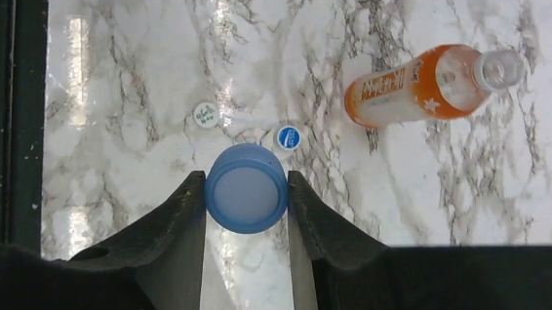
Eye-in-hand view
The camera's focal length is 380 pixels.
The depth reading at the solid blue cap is 14.1 centimeters.
